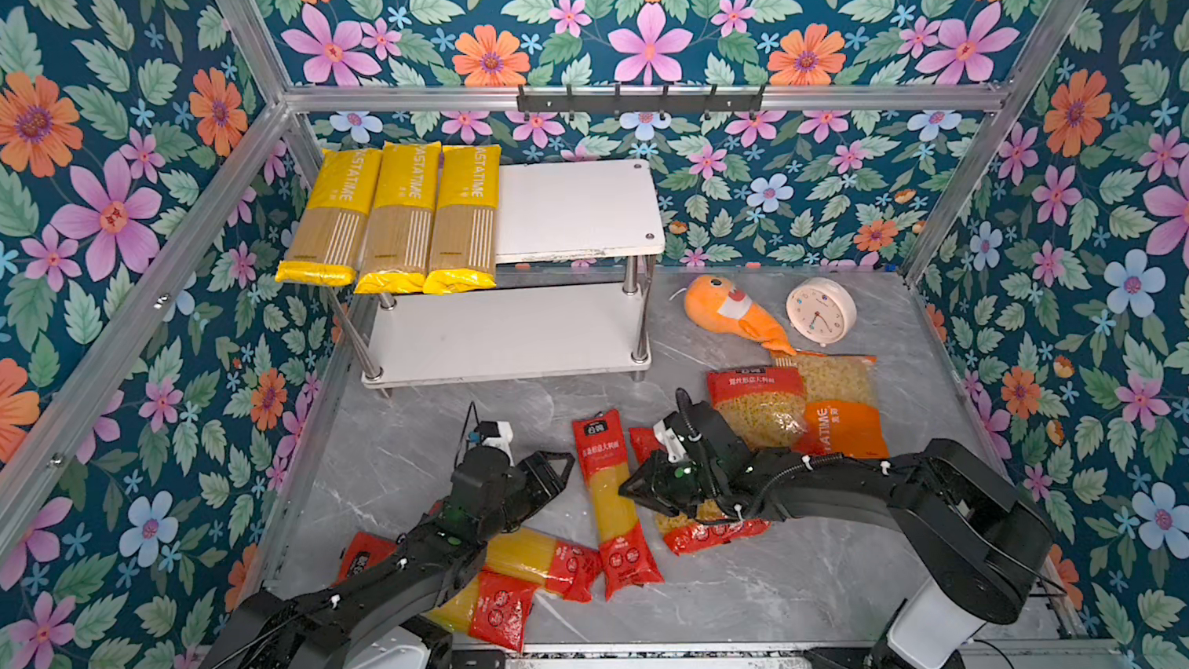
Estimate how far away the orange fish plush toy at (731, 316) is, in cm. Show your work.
Actual size ≈ 19.9 cm
Edge pixels: (687, 284), (775, 349)
Size in the image = √((775 - 687)² + (349 - 284)²) = 109 px
Focal length ≈ 570 px
Depth = focal length × actual size / size in the image = 570 × 19.9 / 109 = 104.1 cm
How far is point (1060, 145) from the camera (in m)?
0.865
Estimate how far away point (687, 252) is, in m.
1.234
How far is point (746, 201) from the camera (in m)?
1.142
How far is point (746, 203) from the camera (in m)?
1.144
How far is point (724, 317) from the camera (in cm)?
106.1
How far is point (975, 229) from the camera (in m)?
1.069
